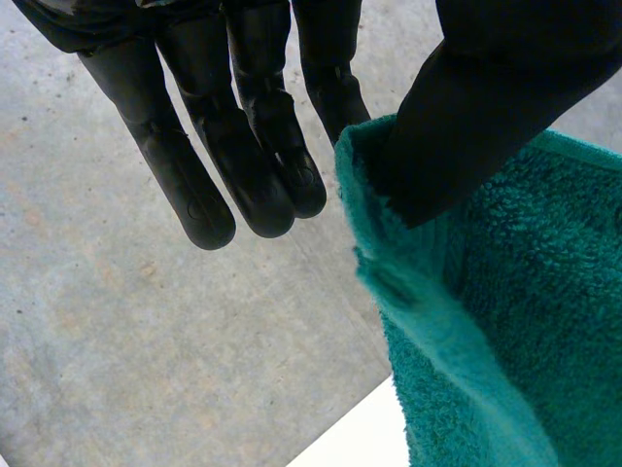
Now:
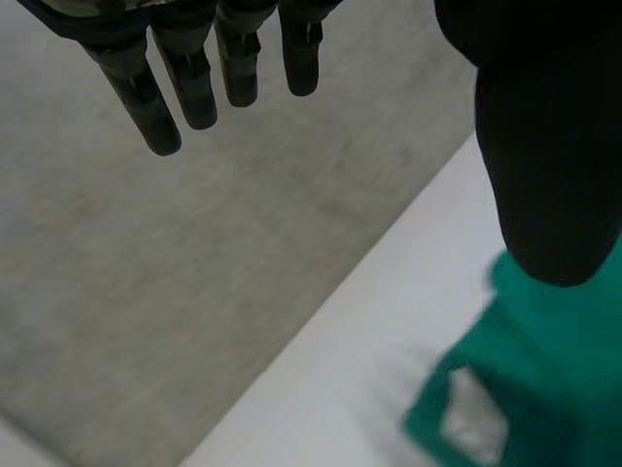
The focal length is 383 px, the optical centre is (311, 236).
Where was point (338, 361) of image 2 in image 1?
out of view
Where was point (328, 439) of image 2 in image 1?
out of view
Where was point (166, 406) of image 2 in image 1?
out of view
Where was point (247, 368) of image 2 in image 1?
out of view
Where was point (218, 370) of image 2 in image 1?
out of view
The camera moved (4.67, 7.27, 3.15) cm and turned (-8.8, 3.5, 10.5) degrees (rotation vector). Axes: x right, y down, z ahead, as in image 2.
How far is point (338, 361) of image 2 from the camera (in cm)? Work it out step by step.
Same point in image 1: out of view, so can't triangulate
Depth: about 48.5 cm
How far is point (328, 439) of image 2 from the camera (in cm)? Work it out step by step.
Same point in image 1: out of view, so can't triangulate
Depth: about 37.2 cm
